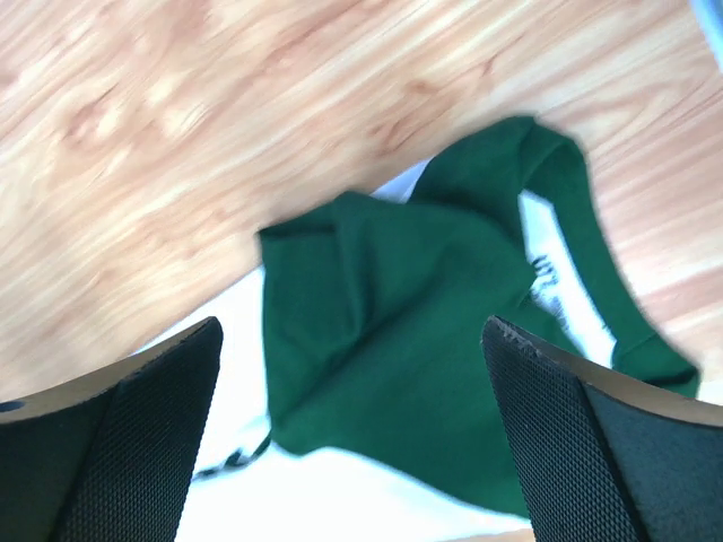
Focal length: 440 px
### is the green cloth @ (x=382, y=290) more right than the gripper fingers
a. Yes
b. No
a

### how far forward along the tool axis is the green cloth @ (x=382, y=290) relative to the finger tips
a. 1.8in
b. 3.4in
b

